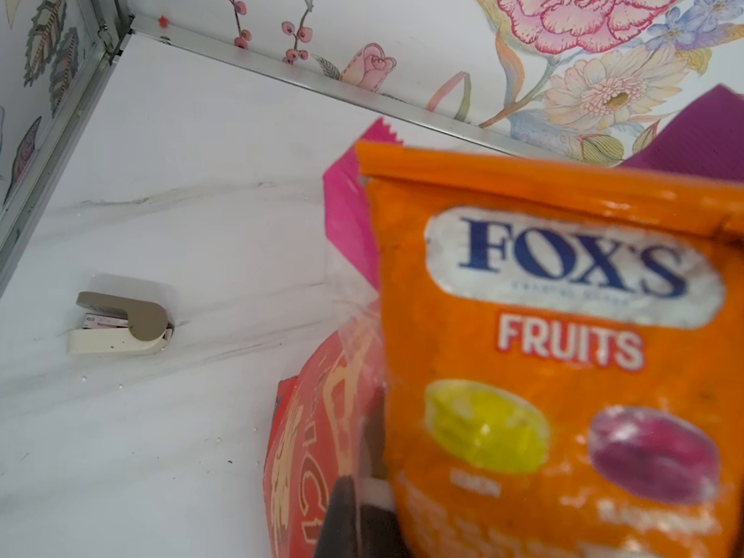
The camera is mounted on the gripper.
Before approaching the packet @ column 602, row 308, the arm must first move 0.036 meters right and 0.055 meters up.
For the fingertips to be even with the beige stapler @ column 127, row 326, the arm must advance 0.185 meters.
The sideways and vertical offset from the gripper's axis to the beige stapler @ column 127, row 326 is 0.165 meters left and 0.081 meters down.
